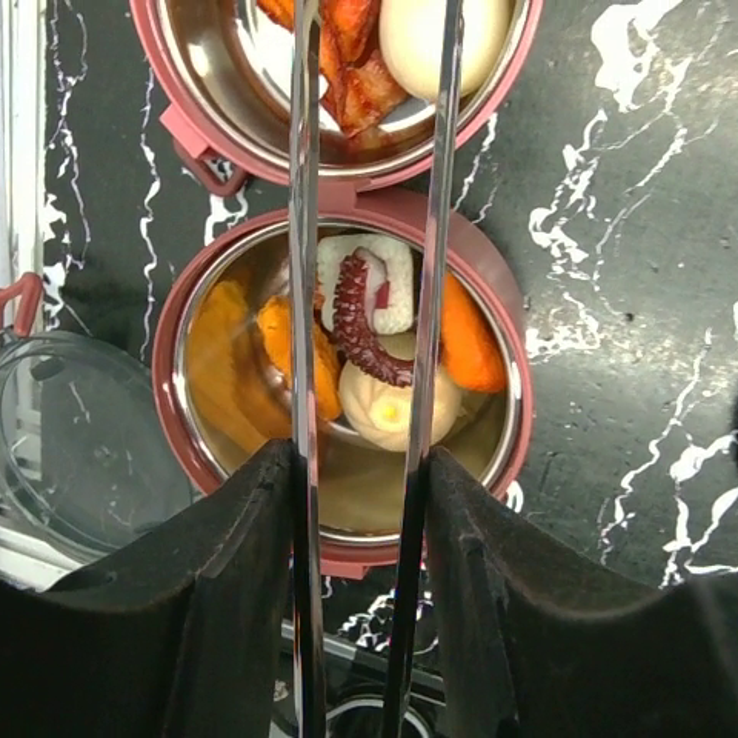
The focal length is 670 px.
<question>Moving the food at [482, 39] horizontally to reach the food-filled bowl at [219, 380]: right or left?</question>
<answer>left</answer>
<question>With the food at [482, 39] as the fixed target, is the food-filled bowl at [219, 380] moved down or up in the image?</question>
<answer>up</answer>
